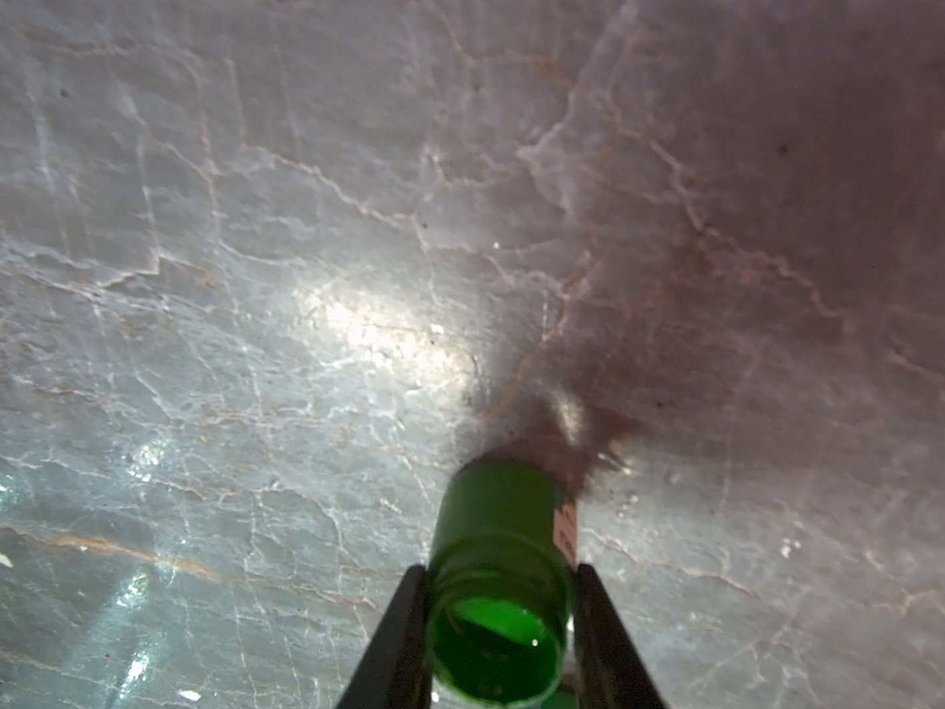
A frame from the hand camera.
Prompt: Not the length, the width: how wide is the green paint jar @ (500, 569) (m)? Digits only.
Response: 0.028

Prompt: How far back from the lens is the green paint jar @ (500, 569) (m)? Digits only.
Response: 0.083

